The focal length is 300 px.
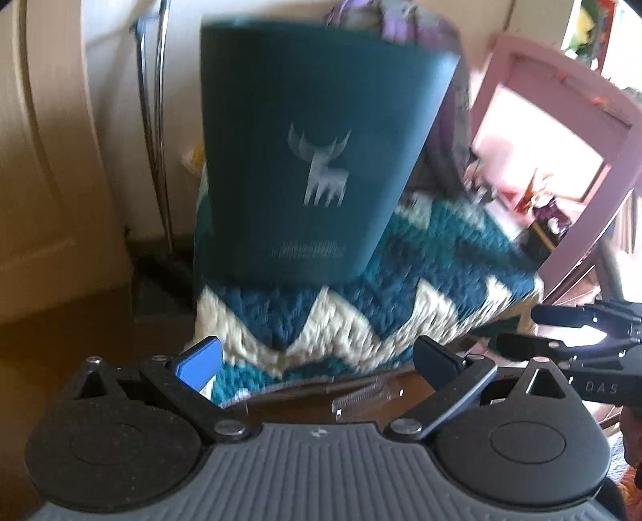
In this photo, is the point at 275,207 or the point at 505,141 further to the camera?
the point at 505,141

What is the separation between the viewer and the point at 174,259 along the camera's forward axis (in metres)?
0.72

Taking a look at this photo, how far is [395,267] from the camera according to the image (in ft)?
1.40

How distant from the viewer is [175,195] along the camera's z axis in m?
0.70

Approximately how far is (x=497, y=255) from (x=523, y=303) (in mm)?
113

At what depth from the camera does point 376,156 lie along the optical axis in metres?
0.23

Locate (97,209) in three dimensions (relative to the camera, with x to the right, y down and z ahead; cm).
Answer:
(-51.3, -13.2, 54.8)

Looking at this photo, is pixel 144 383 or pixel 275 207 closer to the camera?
pixel 144 383

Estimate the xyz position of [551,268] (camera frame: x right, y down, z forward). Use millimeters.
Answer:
(514, 4, 512)

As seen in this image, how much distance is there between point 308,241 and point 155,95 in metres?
0.46

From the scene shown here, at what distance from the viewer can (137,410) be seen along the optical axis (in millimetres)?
56

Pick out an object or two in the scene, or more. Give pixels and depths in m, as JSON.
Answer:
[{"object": "teal trash bin", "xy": [309, 160], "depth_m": 0.227}]

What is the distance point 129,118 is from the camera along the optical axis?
20.26 inches

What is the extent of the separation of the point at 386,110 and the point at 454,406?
0.21 meters

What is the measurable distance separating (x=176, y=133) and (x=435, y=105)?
0.59 m

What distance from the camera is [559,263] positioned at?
0.49 meters

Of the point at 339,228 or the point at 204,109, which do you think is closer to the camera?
the point at 204,109

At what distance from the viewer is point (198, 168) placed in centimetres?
61.4
